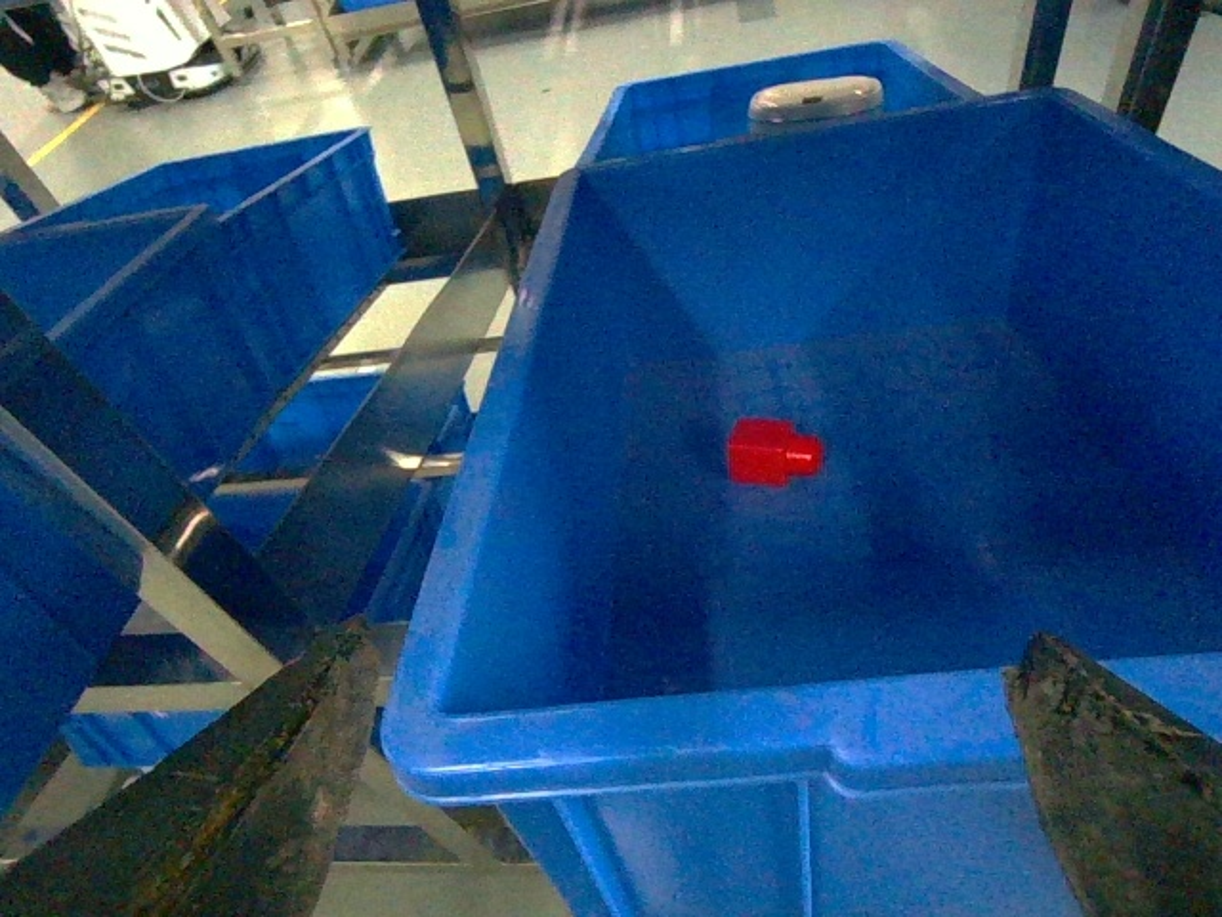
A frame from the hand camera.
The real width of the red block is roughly 63 mm.
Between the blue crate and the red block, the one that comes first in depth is the blue crate.
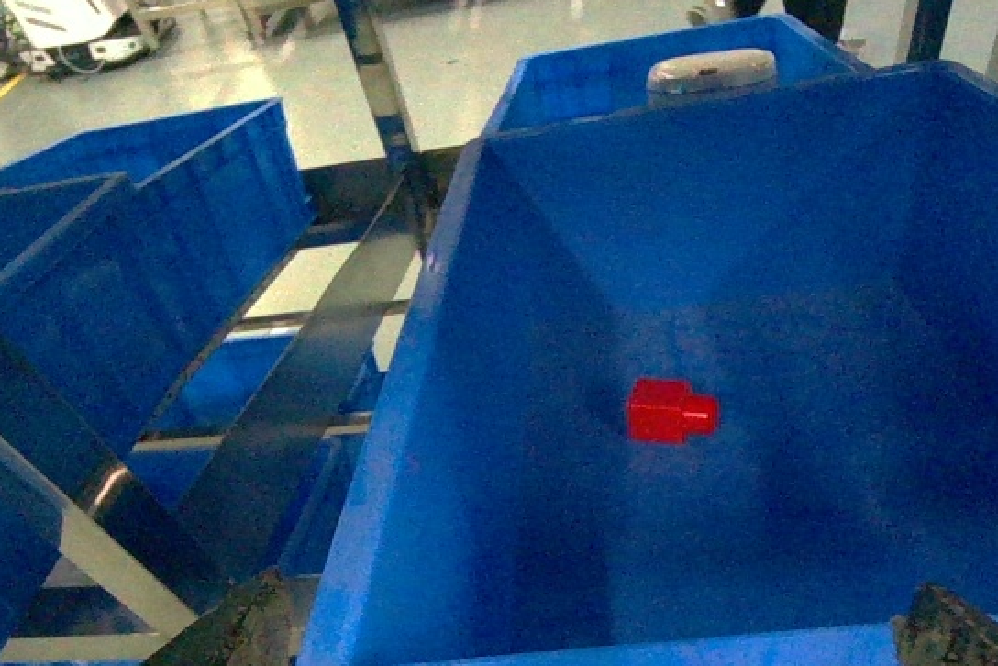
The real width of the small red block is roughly 61 mm.
